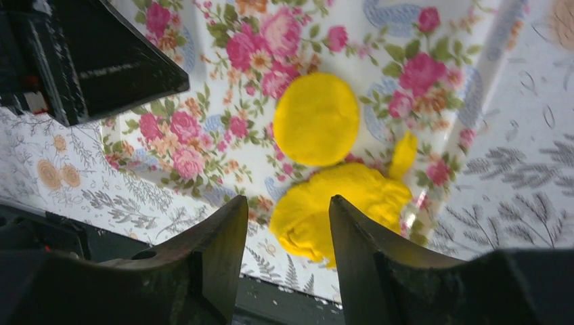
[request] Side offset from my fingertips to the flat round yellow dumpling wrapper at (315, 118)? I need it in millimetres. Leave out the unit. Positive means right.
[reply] 18
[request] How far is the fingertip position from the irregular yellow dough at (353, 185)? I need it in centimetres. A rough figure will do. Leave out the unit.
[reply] 7
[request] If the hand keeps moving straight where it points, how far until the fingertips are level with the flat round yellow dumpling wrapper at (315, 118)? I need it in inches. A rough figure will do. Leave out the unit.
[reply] 3
